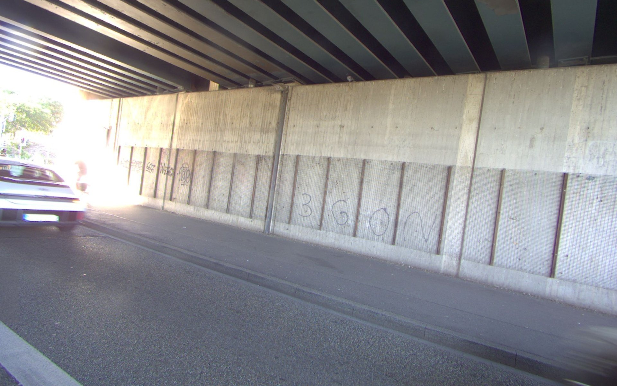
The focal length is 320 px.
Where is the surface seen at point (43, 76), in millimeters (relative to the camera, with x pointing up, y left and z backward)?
(5809, 12812, -15260)

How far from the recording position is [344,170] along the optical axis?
8.70 metres

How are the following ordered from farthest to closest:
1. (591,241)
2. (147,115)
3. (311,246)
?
1. (147,115)
2. (311,246)
3. (591,241)

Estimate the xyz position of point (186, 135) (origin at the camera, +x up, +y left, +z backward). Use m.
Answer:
(2.46, 4.78, -12.27)

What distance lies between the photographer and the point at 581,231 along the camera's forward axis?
20.0 ft

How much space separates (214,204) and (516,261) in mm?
9089

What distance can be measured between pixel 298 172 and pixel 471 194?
15.3ft

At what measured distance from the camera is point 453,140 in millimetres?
7325

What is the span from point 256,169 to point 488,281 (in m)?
7.08

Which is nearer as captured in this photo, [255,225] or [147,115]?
[255,225]

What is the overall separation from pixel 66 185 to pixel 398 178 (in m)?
7.47

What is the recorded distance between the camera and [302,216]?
30.7ft

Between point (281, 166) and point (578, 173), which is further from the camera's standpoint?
point (281, 166)

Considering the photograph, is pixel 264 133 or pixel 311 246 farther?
pixel 264 133

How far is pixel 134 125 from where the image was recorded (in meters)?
14.2

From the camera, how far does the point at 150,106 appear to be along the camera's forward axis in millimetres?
13614

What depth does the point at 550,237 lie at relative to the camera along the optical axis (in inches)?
249

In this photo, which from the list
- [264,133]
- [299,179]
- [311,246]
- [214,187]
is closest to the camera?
[311,246]

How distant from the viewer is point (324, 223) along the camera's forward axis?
351 inches

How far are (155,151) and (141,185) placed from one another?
5.09ft

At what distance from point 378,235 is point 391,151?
2.08m

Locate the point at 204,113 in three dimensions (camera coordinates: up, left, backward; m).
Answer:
(3.15, 3.94, -11.82)

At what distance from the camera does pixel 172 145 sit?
502 inches
